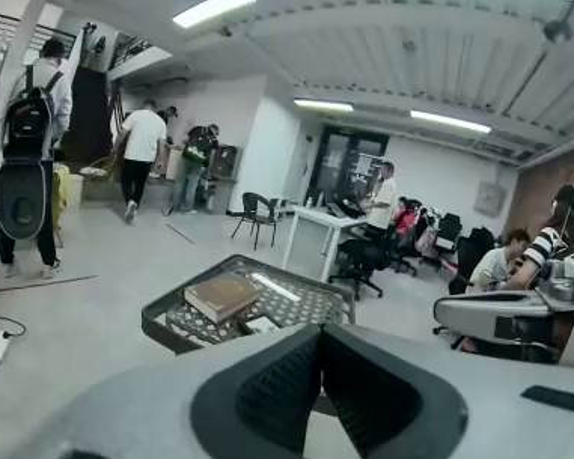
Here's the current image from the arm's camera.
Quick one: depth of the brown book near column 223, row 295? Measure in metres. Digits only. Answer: 0.71
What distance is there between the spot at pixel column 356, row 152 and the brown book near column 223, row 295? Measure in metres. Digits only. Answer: 4.80
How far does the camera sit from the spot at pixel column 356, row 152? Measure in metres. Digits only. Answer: 4.75
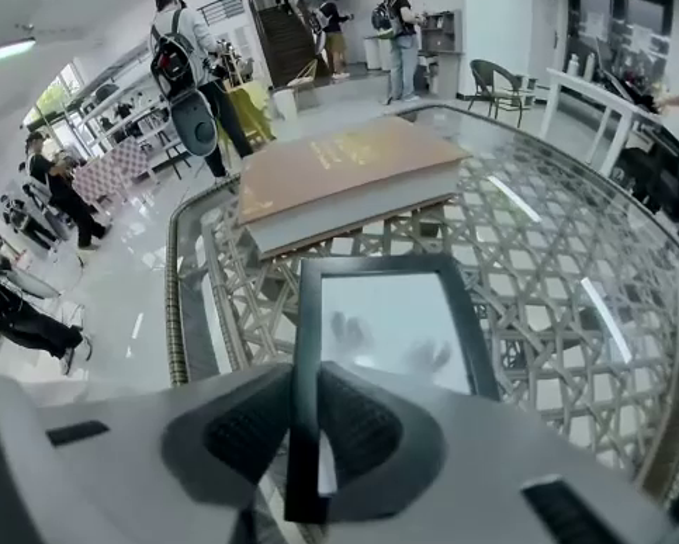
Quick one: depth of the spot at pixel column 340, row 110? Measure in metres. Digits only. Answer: 2.50
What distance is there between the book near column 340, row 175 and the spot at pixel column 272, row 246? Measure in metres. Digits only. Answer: 0.09
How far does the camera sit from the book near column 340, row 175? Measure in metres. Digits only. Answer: 0.17
